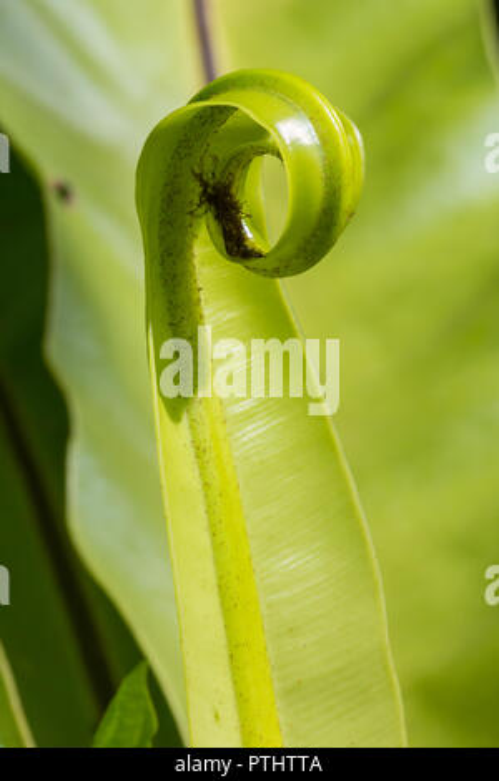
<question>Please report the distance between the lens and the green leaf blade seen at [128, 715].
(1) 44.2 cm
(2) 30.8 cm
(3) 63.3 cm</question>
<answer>2</answer>
